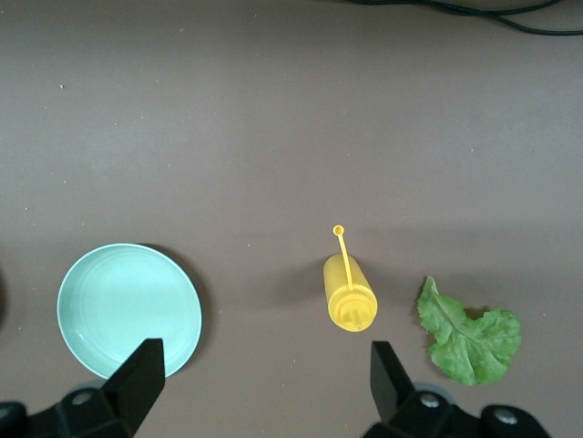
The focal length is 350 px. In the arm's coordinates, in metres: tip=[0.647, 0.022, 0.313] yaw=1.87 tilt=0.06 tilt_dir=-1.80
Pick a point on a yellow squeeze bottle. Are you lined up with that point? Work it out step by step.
Yellow squeeze bottle: at (352, 306)
Where the gripper would land: (295, 244)
Offset right in the picture ≈ 0.059 m
Offset up in the picture ≈ -0.035 m
Picture right, in the arm's axes = (cos(yaw), sin(yaw)) = (cos(1.87), sin(1.87)) = (-0.295, 0.956)
Picture up, in the arm's axes = (-sin(yaw), cos(yaw)) = (-0.956, -0.295)
Move = offset right · picture right + offset up · picture up = 0.059 · (-0.295, 0.956) + (-0.035) · (-0.956, -0.295) = (0.016, 0.067) m
Target = tip + move = (0.647, 0.022) + (0.016, 0.067) = (0.663, 0.089) m
Length of the move = √(0.016² + 0.067²) = 0.069 m
Lined up (within 0.02 m)? 0.069 ≥ 0.02, so no
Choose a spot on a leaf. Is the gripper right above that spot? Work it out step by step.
Leaf: at (475, 350)
Where the gripper would land: (295, 244)
Offset right in the picture ≈ 0.242 m
Offset up in the picture ≈ -0.147 m
Picture right, in the arm's axes = (cos(yaw), sin(yaw)) = (cos(1.87), sin(1.87)) = (-0.295, 0.956)
Picture up, in the arm's axes = (-sin(yaw), cos(yaw)) = (-0.956, -0.295)
Move = offset right · picture right + offset up · picture up = 0.242 · (-0.295, 0.956) + (-0.147) · (-0.956, -0.295) = (0.069, 0.275) m
Target = tip + move = (0.647, 0.022) + (0.069, 0.275) = (0.716, 0.297) m
Length of the move = √(0.069² + 0.275²) = 0.284 m
Lined up (within 0.02 m)? 0.284 ≥ 0.02, so no
